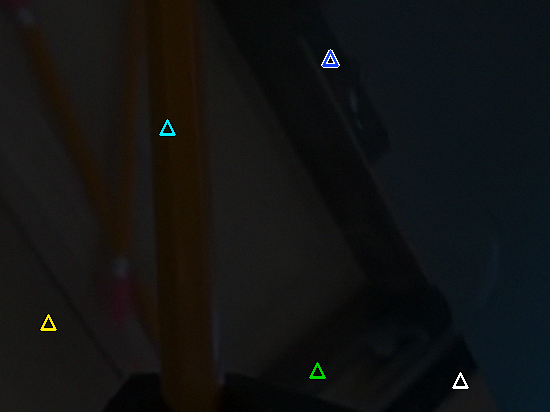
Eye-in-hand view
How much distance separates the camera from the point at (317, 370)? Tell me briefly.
The point at (317, 370) lies at roughly 41.3 cm from the camera.
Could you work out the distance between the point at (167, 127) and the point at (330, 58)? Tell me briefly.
Going straight from the point at (167, 127) to the point at (330, 58) covers 31.4 cm.
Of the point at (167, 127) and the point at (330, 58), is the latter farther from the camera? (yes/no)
yes
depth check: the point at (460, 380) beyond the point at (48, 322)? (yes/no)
yes
